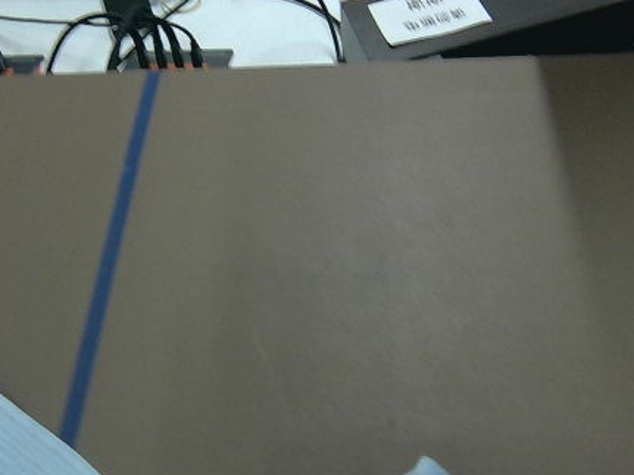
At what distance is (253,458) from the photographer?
0.313 meters

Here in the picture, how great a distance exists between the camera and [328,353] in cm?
33.9

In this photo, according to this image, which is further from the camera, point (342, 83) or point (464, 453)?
point (342, 83)

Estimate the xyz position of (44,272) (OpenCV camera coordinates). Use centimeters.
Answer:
(-15.3, 2.0, 37.5)

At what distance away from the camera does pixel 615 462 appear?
0.304m

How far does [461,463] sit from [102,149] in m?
0.278

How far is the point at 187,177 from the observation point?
0.406 m

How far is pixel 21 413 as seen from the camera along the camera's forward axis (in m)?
0.331

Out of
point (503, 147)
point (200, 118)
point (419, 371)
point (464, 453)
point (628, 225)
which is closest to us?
point (464, 453)

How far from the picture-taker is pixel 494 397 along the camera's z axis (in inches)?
12.70

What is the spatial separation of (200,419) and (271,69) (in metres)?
0.236

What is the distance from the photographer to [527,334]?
339 millimetres

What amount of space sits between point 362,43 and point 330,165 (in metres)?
0.151

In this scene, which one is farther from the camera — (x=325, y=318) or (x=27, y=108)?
(x=27, y=108)

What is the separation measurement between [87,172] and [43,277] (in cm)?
7.4

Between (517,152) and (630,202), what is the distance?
0.216 feet

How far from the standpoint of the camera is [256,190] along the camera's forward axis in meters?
0.397

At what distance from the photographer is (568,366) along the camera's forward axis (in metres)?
0.329

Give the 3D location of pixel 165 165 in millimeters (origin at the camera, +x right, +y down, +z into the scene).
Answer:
(-93, -44, 412)

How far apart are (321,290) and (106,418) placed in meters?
0.125

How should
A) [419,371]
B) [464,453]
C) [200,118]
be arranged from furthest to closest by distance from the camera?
[200,118], [419,371], [464,453]

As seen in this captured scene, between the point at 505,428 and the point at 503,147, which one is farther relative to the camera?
the point at 503,147

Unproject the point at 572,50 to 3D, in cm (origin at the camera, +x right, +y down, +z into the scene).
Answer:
(19.7, -14.4, 53.7)
